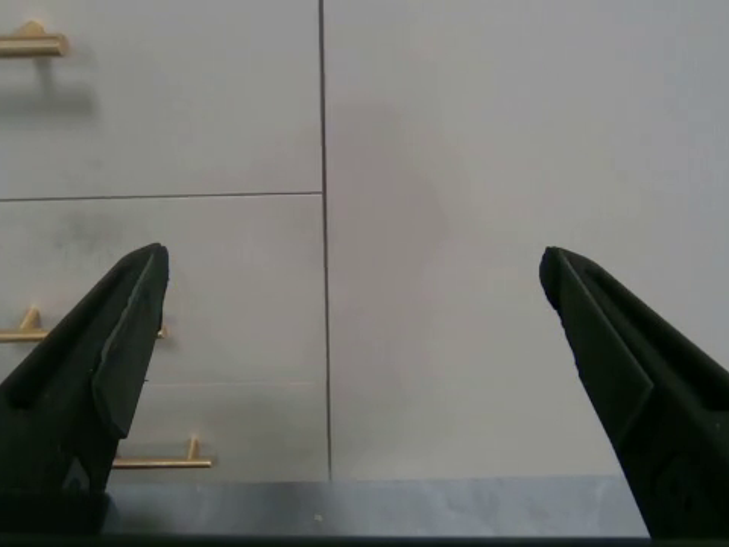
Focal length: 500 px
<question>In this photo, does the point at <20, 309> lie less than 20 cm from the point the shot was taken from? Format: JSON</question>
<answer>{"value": false}</answer>
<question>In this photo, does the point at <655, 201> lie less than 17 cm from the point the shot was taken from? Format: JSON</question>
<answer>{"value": false}</answer>
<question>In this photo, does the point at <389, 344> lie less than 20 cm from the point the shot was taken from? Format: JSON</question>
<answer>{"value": false}</answer>
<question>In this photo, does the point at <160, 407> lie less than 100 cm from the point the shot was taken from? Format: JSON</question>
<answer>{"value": true}</answer>
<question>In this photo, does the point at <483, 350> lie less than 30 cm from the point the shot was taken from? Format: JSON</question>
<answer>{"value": false}</answer>
